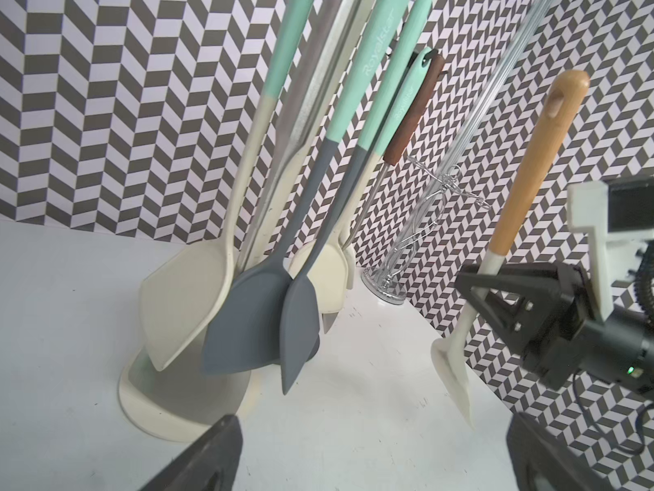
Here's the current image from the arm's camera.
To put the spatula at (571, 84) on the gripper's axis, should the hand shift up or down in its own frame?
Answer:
Move the gripper up.
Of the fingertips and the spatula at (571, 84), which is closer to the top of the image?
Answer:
The spatula at (571, 84) is nearer the top of the image than the fingertips.
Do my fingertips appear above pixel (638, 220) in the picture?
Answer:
No.
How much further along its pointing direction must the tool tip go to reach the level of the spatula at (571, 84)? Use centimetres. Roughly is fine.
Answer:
Still 15 cm.
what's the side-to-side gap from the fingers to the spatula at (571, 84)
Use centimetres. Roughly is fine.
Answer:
It's 14 cm right.
